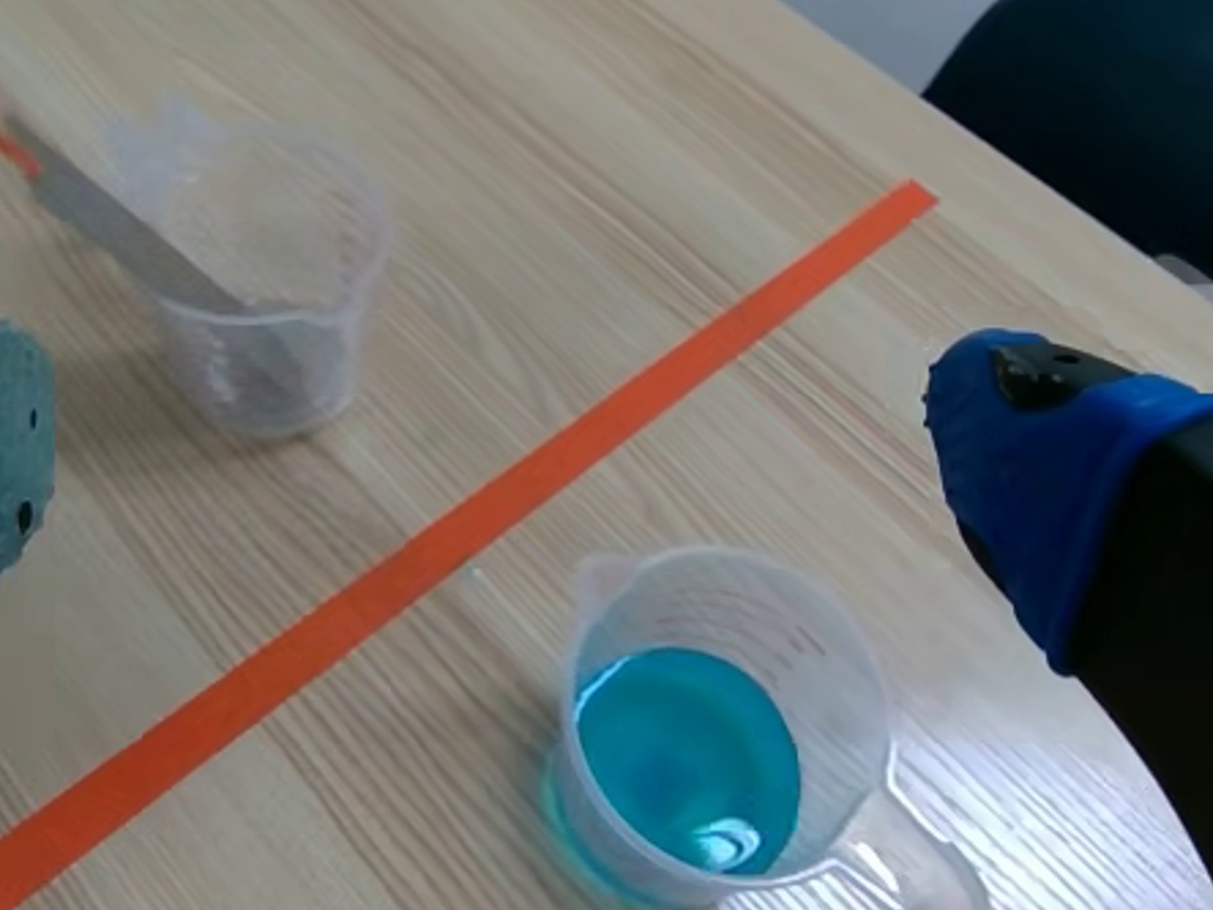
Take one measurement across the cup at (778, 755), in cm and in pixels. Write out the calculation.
True size ≈ 8.9 cm
Opposite edges: (719, 900), (840, 604)
Apparent size = √((840 - 719)² + (900 - 604)²) = 320 px
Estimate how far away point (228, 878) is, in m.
0.322
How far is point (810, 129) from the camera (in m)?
0.589
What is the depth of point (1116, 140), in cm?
63.3
